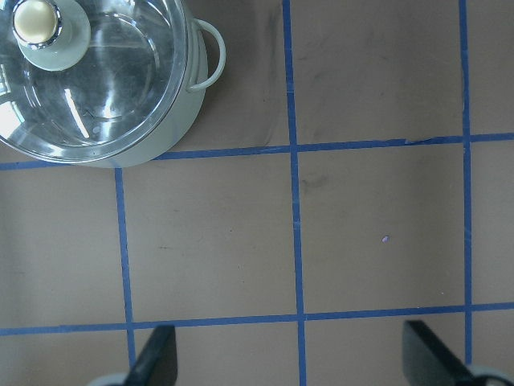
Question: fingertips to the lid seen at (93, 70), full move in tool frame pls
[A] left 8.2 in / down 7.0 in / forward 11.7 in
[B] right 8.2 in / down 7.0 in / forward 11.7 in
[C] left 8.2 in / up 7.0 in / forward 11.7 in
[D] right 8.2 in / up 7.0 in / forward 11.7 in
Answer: C

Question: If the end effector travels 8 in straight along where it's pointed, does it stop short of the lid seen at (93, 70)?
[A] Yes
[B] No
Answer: A

